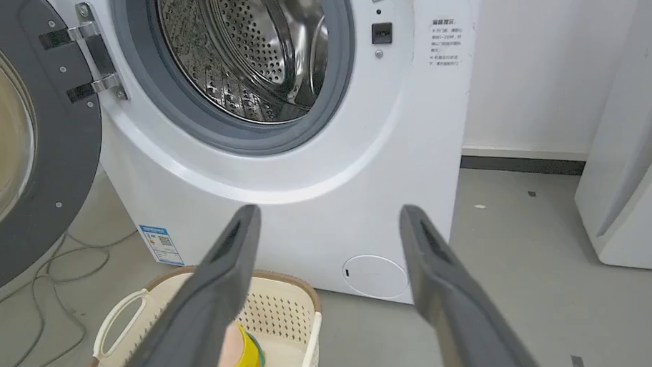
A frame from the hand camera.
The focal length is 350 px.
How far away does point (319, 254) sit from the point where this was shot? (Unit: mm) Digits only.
607

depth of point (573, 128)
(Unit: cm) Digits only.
85.2

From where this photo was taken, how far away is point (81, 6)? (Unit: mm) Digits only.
481

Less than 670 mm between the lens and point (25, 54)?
yes

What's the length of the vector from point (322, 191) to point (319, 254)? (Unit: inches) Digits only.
5.4

